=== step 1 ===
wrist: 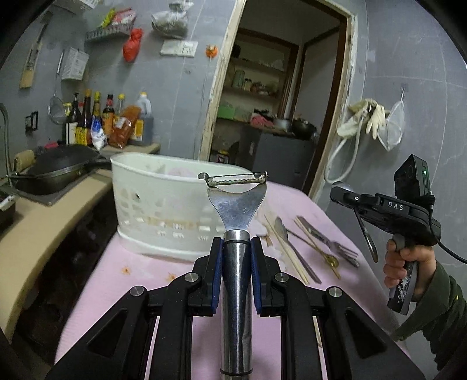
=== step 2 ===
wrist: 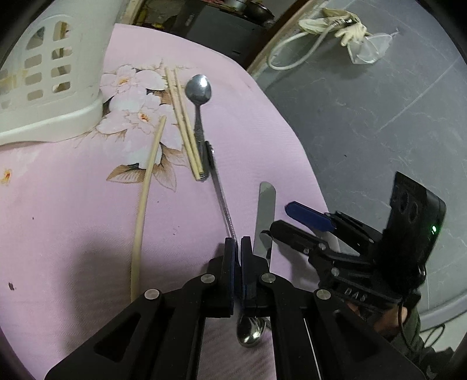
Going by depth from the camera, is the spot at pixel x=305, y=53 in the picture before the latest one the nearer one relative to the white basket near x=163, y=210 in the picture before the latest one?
no
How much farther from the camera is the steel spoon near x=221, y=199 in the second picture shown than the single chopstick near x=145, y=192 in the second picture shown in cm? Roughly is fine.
4 cm
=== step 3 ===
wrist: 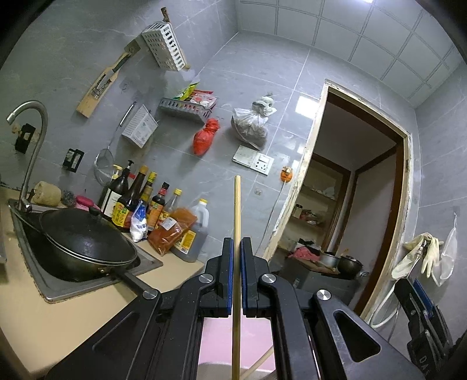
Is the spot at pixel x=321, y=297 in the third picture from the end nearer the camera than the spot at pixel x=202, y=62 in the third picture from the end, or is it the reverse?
the spot at pixel x=321, y=297 in the third picture from the end
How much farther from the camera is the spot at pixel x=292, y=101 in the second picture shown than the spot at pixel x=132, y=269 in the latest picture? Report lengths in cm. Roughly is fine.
41 cm
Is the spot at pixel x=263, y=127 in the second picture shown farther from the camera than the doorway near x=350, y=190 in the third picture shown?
no
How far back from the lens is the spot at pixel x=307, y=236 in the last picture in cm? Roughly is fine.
200 cm
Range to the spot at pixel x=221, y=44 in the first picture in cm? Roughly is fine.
63 cm
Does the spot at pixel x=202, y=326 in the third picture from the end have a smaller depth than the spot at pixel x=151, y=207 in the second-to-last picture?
no
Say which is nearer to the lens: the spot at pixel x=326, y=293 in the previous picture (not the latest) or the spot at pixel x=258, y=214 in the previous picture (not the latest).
the spot at pixel x=326, y=293 in the previous picture (not the latest)
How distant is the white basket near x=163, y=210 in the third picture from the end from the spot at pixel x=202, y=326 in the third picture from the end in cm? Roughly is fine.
14 cm
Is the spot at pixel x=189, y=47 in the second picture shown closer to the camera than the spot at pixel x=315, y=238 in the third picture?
yes
